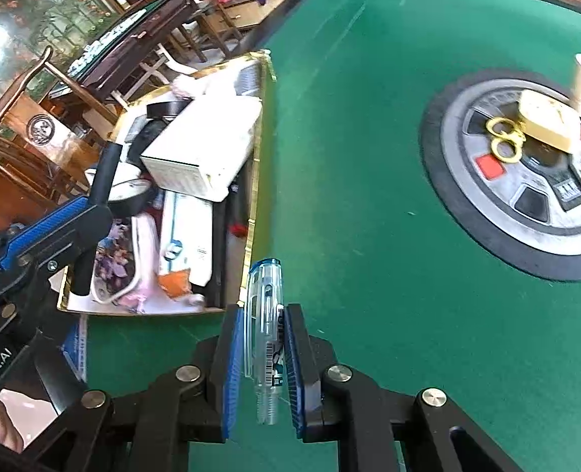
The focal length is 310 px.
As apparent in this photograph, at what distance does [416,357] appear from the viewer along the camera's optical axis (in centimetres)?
17.5

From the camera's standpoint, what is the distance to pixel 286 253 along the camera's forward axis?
0.803 ft

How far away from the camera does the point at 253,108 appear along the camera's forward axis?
0.264 m

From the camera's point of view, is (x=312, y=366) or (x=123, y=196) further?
(x=123, y=196)

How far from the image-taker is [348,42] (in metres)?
0.351

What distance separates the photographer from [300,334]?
94 mm

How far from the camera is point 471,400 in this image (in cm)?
14.8

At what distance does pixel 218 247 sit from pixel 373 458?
221mm

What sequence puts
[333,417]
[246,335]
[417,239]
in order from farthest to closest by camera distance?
1. [417,239]
2. [246,335]
3. [333,417]

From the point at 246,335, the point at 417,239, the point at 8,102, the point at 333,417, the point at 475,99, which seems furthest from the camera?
the point at 8,102

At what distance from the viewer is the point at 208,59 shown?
82.59 inches

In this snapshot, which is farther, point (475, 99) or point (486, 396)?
point (475, 99)

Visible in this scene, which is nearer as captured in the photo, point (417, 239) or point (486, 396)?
point (486, 396)

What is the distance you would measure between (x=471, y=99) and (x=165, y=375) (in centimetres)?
31.6

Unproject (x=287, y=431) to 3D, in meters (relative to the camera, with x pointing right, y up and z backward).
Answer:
(0.001, -0.131, -0.180)

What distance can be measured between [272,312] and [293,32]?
1.508ft

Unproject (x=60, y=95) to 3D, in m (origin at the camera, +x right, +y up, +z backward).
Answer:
(-1.259, 0.796, -1.259)

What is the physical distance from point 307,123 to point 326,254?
5.75 inches

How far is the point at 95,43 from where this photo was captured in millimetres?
1353

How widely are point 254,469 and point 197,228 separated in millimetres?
193

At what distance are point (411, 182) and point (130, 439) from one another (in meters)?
0.238

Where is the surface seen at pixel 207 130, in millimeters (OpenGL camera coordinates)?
(-69, 90, -248)

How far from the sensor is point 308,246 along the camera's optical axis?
0.240 m
